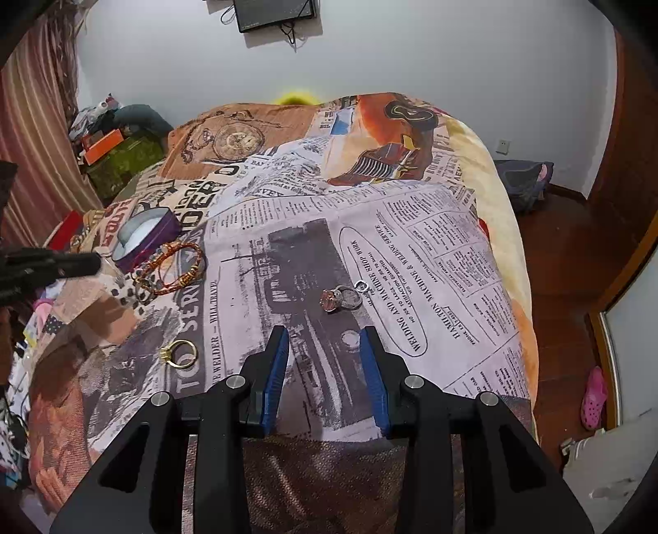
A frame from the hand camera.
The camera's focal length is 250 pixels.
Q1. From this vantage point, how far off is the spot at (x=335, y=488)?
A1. Looks like 8.8 cm.

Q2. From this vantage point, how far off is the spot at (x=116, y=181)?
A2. Looks like 117.6 cm.

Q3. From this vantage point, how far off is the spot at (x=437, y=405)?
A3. Looks like 6.4 cm.

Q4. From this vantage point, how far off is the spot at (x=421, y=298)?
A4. Looks like 17.4 cm.

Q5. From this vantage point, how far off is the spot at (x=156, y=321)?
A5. Looks like 15.8 cm.

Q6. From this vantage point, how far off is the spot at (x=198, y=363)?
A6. Looks like 13.5 cm.

